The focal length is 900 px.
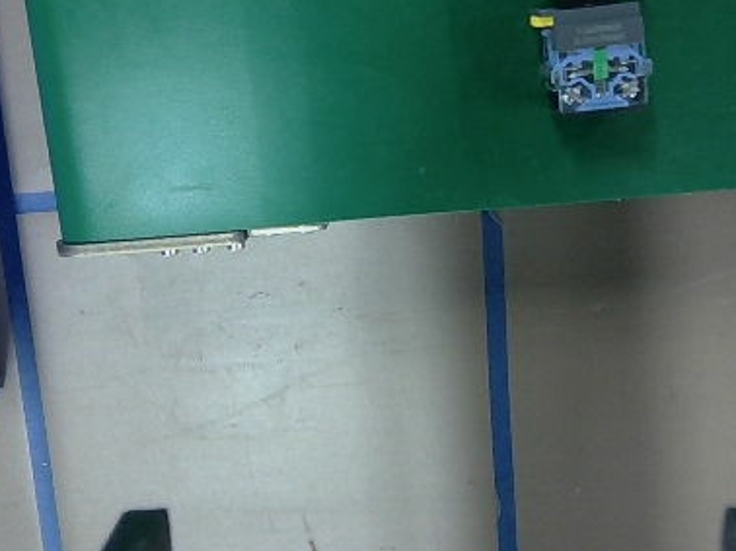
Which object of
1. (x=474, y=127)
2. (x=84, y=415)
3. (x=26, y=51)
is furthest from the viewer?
(x=84, y=415)

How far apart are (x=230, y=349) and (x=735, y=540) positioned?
34.6cm

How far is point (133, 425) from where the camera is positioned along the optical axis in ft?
1.562

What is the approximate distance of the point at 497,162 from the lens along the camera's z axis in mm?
364

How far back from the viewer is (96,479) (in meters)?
0.484

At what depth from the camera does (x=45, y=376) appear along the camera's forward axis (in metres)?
0.471

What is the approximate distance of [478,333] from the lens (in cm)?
45.7

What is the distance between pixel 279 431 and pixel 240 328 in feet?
0.191

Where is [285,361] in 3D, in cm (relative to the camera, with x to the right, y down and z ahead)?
(-4.2, 4.3, 46.4)

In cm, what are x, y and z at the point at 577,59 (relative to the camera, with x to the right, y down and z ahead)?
(7.8, -8.0, 33.0)

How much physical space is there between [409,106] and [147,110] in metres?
0.107

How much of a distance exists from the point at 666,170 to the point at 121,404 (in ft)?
0.958

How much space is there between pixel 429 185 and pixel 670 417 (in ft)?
0.638

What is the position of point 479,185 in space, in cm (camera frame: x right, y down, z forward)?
(4.6, -3.7, 36.6)

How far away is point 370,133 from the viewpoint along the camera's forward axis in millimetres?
364

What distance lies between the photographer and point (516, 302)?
1.483 feet

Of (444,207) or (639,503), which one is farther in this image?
(639,503)

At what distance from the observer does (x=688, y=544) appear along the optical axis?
0.481 m

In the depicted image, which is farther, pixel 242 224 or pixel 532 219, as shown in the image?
pixel 532 219

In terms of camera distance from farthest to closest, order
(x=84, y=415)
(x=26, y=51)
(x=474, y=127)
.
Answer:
(x=84, y=415), (x=26, y=51), (x=474, y=127)

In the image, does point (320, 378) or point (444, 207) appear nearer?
point (444, 207)

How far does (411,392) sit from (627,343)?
11.1cm

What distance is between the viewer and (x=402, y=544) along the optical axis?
487 millimetres
